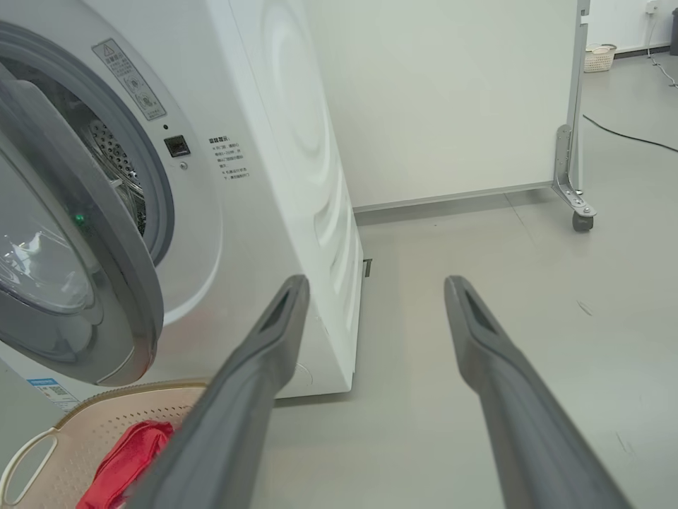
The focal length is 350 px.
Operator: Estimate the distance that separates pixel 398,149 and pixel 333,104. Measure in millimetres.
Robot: 188 mm.
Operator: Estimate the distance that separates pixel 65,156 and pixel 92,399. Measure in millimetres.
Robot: 438 mm.
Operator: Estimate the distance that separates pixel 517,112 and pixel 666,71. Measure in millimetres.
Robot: 1734 mm.
